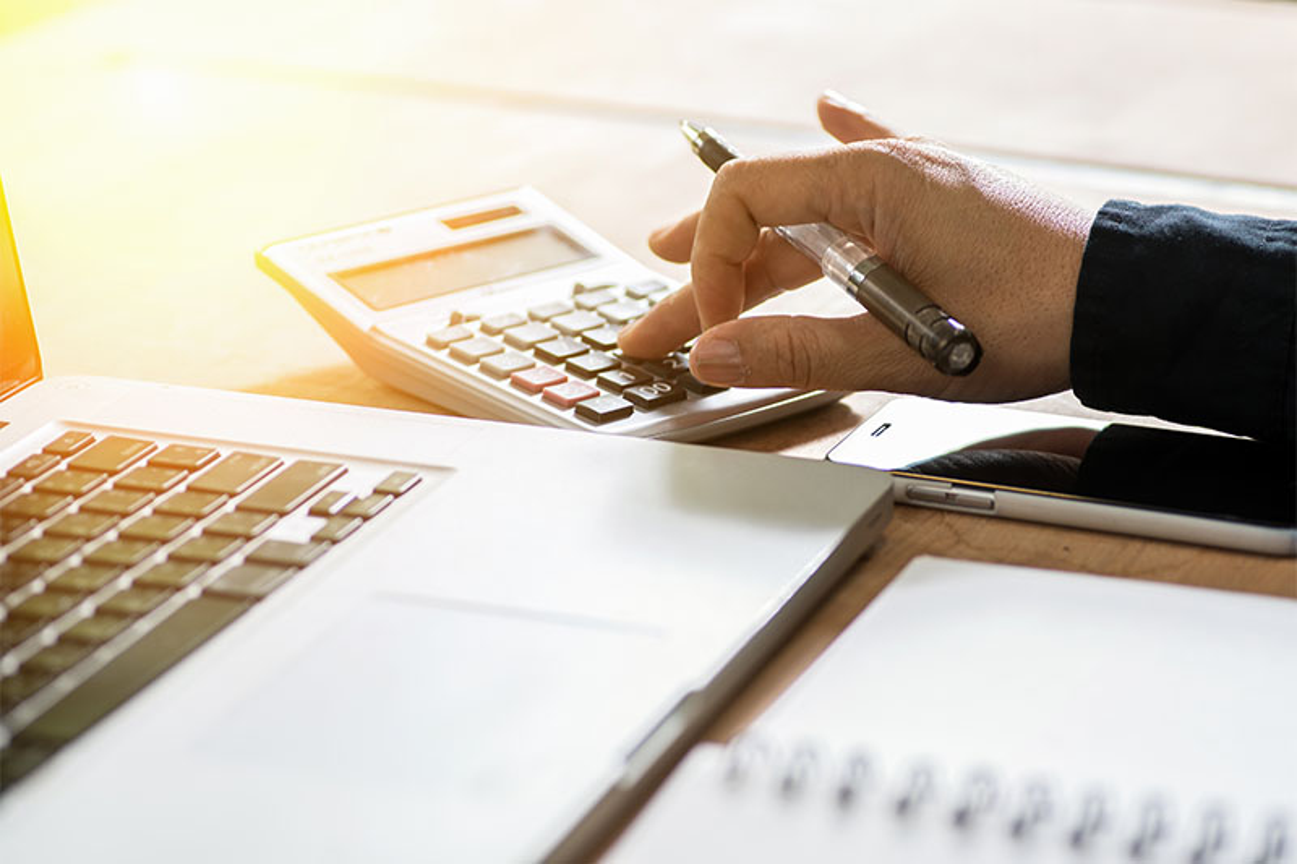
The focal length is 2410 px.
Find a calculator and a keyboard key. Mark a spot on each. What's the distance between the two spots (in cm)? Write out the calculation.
Calculator: at (509, 320), depth ≈ 79.5 cm
Keyboard key: at (133, 668), depth ≈ 57.6 cm
Gap in the image plane ≈ 12.1 cm
Depth gap = 79.5 - 57.6 = 21.9 cm
Total distance = sqrt(gap in the image plane^2 + depth gap^2) = sqrt(12.1^2 + 21.9^2) = 25.0 cm
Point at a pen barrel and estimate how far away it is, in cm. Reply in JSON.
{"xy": [915, 318], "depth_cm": 70.7}
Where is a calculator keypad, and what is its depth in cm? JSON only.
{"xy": [574, 354], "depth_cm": 77.0}
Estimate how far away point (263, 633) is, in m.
0.592
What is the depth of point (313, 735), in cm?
55.4
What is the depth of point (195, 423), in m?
0.707
